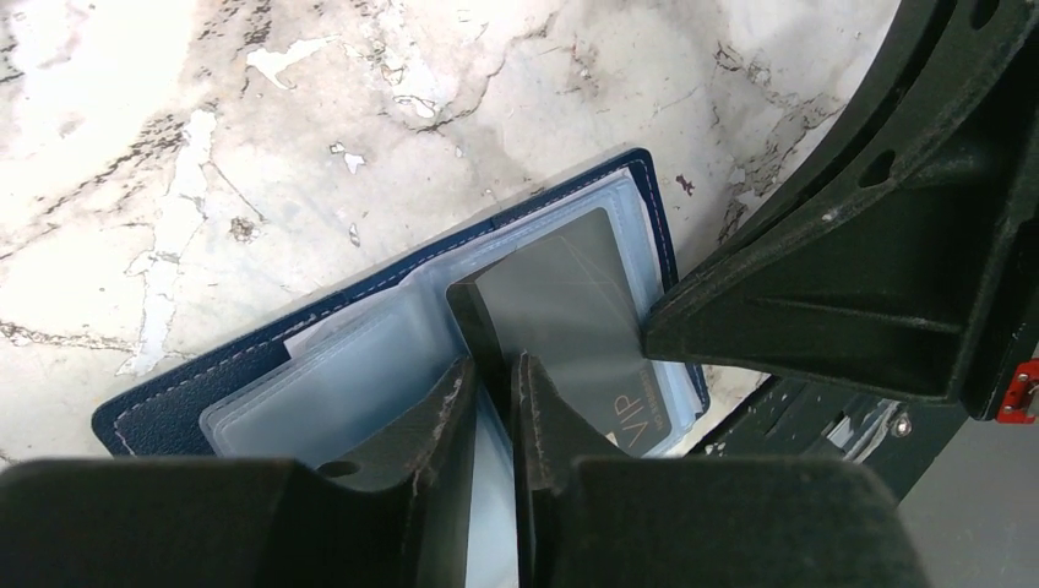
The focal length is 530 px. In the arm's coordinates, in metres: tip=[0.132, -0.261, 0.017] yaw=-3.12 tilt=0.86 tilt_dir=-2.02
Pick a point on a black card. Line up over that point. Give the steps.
Black card: pixel (543, 305)
Spot straight below the gripper: (486, 360)
Offset right in the image ≈ 0.015 m
Offset up in the image ≈ 0.017 m
Image right, in the arm's axes = (cos(yaw), sin(yaw)) = (cos(-3.12), sin(-3.12)) = (-1.000, -0.022)
Image up, in the arm's axes = (-sin(yaw), cos(yaw)) = (0.022, -1.000)
Move = offset right × image right + offset up × image up = 0.015 × (-1.000, -0.022) + 0.017 × (0.022, -1.000) = (-0.015, -0.017) m
Target = tip + move = (0.132, -0.261) + (-0.015, -0.017) = (0.117, -0.278) m
Length of the move = √((-0.015)² + (-0.017)²) = 0.023 m
Lined up to begin with (within 0.02 m)? 0.023 ≥ 0.02, so no
